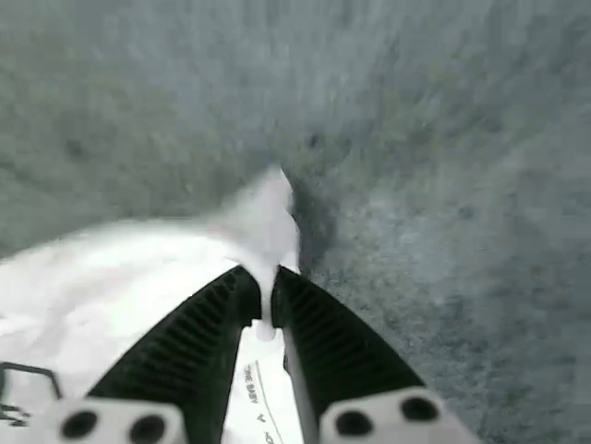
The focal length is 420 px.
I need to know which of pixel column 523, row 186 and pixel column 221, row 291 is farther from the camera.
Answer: The farther one is pixel column 523, row 186.
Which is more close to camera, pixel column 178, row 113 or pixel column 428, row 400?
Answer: Pixel column 428, row 400, it seems.
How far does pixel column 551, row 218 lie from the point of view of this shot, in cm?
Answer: Maybe 17.6cm.
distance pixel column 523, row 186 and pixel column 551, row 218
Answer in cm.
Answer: Best guess: 2.0cm.
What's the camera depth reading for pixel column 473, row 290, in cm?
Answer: About 19.0cm from the camera.
